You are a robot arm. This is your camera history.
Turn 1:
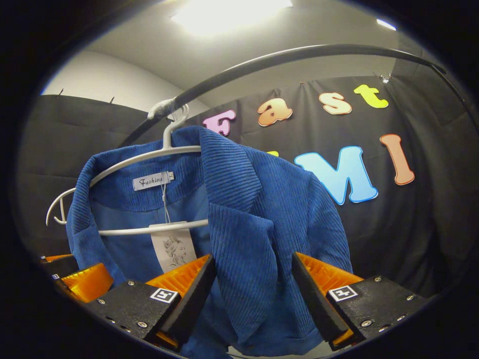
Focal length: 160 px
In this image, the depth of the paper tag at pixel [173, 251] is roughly 6 inches.
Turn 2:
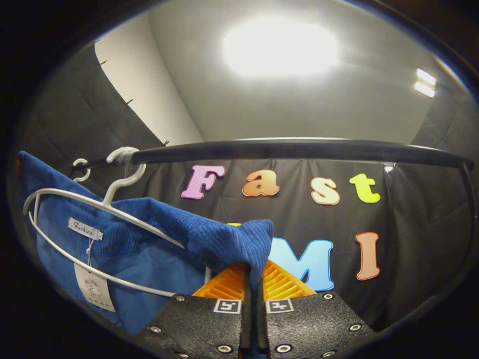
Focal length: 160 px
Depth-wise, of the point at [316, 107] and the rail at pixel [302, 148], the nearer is the rail at pixel [302, 148].
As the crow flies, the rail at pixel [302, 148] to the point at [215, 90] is 78 inches.
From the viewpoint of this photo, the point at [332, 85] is 49 inches away.
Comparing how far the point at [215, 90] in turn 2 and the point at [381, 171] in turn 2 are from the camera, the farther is the point at [215, 90] in turn 2.
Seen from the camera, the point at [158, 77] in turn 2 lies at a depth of 51 inches.
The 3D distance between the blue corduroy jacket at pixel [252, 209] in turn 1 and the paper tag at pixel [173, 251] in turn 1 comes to 4 inches.
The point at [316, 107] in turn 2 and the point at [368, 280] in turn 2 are 77 inches apart.
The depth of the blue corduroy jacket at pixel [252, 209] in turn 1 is 6 inches.
